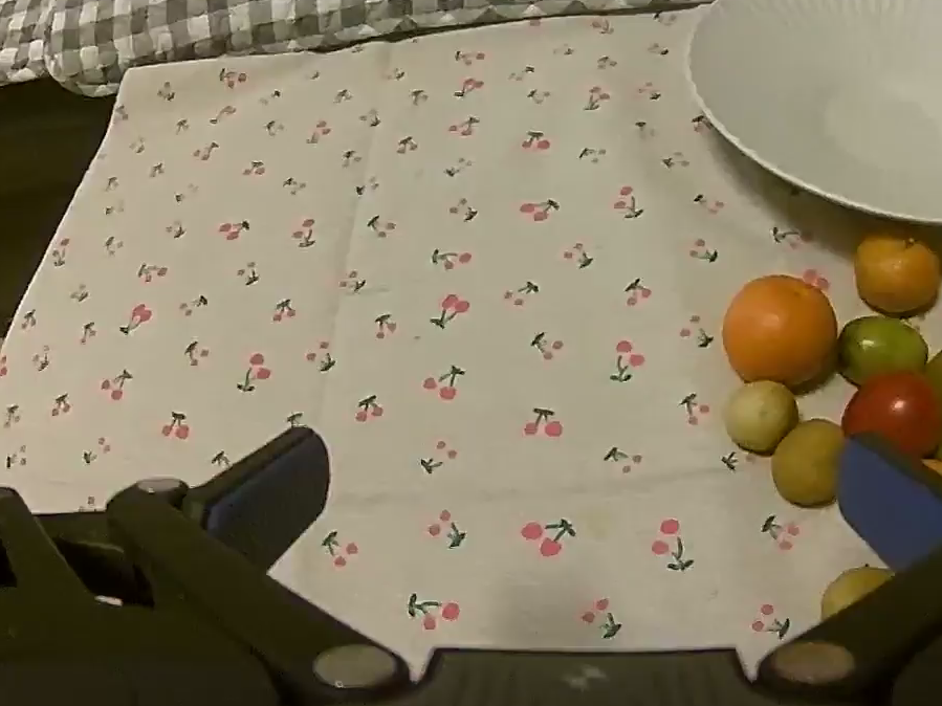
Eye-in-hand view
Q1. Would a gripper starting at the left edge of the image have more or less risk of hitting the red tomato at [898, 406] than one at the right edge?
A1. Less.

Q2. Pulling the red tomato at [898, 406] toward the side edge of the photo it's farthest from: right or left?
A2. Left.

